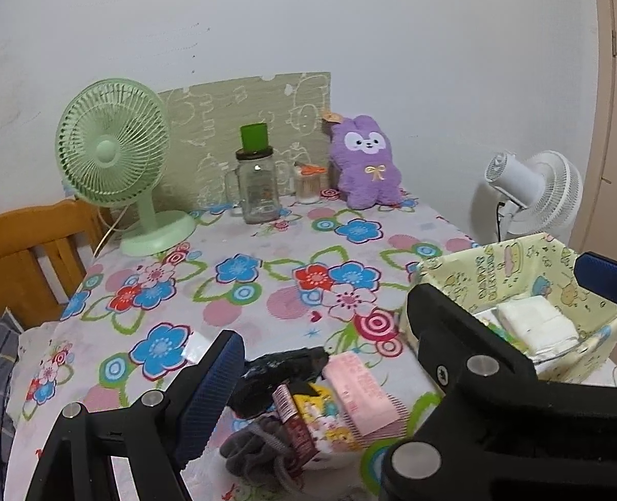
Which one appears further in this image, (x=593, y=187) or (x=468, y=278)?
(x=593, y=187)

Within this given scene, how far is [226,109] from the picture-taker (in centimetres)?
62.1

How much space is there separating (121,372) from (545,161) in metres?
1.009

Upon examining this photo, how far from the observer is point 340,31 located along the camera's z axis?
1.889 feet

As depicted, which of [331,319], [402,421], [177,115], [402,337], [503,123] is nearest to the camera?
[402,421]

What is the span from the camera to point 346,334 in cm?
33.6

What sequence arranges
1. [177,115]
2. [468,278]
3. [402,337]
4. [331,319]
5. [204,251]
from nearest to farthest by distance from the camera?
[468,278] < [402,337] < [331,319] < [204,251] < [177,115]

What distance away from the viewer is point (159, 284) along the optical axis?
1.482 ft

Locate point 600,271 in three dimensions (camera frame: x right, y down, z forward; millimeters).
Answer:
(135, 10, 99)

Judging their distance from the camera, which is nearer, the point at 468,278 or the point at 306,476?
the point at 306,476

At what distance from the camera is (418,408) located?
24.3 centimetres

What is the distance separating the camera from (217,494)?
188mm

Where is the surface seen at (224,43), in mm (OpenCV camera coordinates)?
(-194, -431, 546)

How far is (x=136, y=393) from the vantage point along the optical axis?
0.908 ft

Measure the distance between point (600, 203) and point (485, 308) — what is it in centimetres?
106.6

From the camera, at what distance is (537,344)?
0.776 ft

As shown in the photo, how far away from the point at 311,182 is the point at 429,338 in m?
0.602

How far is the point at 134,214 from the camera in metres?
0.676

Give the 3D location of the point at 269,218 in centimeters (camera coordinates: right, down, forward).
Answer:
(-7.7, -6.2, 60.6)

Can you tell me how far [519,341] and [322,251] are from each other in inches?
12.53

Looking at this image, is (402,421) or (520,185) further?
(520,185)

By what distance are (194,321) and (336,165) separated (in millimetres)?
434

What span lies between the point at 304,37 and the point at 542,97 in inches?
30.52
